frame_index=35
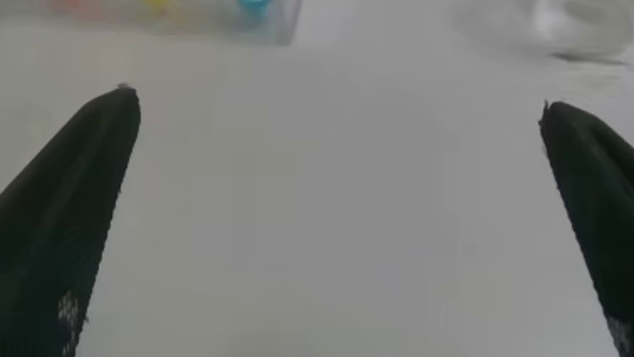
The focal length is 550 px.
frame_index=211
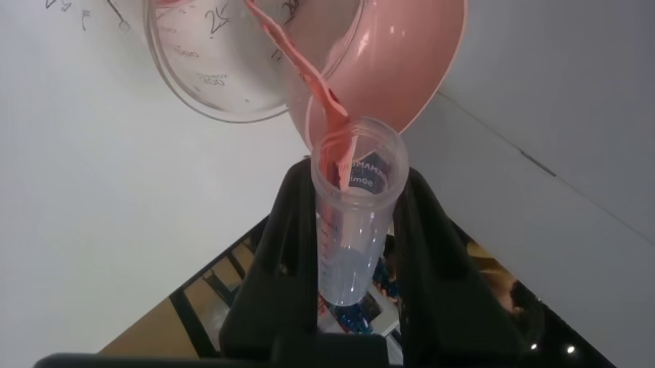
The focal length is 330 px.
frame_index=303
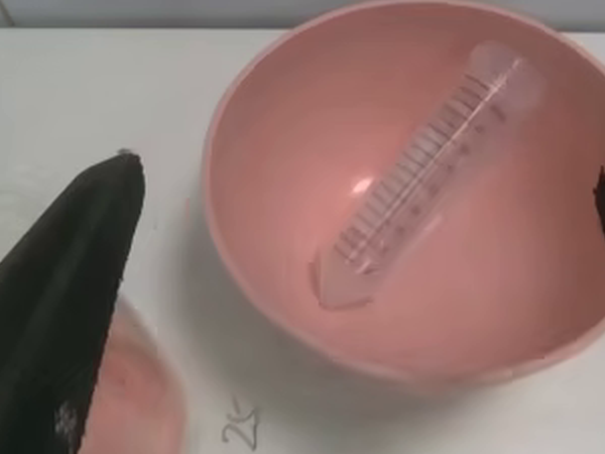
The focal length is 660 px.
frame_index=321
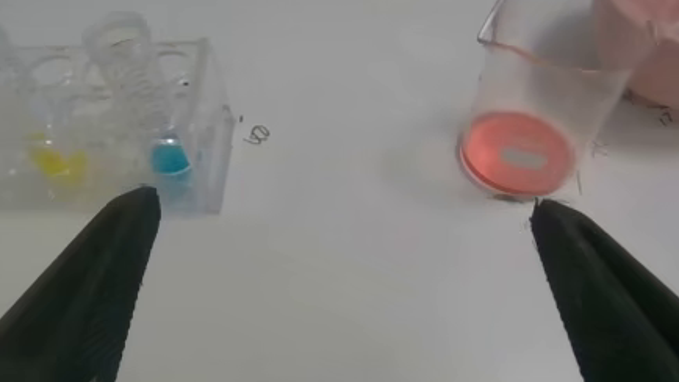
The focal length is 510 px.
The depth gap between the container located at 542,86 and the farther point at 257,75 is 128 millimetres.
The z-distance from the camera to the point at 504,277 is 301 millimetres.
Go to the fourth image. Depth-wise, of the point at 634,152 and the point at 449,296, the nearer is the point at 449,296.
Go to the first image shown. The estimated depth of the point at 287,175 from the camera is 326 millimetres.
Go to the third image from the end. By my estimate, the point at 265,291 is 77 millimetres from the camera.
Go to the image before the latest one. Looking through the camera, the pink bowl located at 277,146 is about 254 millimetres away.
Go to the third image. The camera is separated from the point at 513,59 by 245 millimetres.
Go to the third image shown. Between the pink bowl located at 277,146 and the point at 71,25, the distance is 176 millimetres.
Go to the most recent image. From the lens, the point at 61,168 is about 302 millimetres away.
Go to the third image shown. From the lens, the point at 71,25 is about 358 millimetres away.
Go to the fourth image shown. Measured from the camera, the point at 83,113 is 308 millimetres away.
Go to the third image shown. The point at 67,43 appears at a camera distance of 349 millimetres.
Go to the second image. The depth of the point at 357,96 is 303 millimetres.
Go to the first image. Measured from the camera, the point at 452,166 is 323 millimetres away.
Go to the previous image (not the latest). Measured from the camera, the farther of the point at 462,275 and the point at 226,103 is the point at 462,275.
